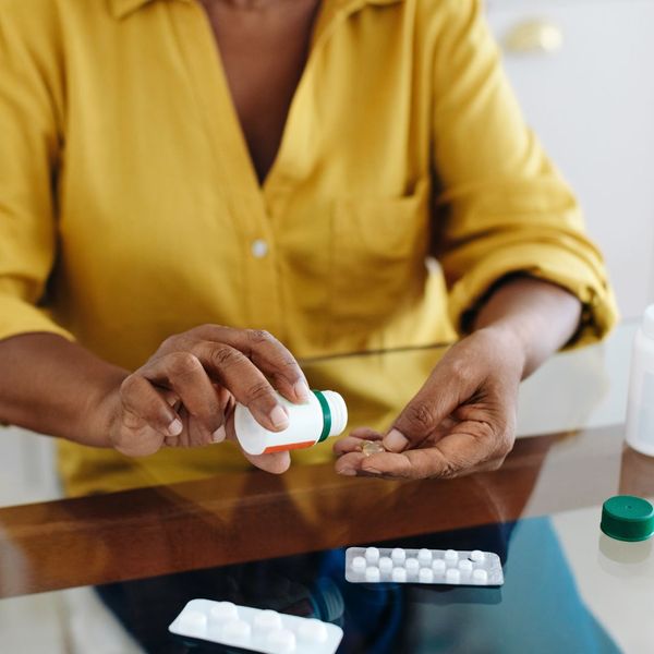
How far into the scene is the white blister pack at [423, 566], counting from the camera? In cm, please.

89.5 centimetres

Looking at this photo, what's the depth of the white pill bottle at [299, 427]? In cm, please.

90.4 centimetres

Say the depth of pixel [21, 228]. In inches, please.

44.8 inches

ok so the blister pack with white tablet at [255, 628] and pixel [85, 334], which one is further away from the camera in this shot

Pixel [85, 334]

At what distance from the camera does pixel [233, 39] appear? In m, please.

1.193 metres

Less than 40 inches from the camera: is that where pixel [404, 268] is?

No

